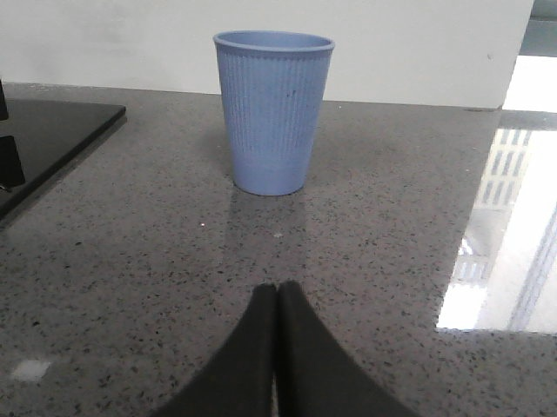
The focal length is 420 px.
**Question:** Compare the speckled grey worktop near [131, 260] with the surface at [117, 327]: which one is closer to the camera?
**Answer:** the surface at [117, 327]

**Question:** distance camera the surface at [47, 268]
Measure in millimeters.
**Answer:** 230 millimeters

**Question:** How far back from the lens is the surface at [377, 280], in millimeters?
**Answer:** 237 millimeters

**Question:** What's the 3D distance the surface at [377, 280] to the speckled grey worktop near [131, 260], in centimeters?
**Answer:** 13.8 centimeters

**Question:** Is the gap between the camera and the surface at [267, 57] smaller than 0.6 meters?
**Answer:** yes

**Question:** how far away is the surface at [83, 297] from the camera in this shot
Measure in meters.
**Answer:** 0.212 meters

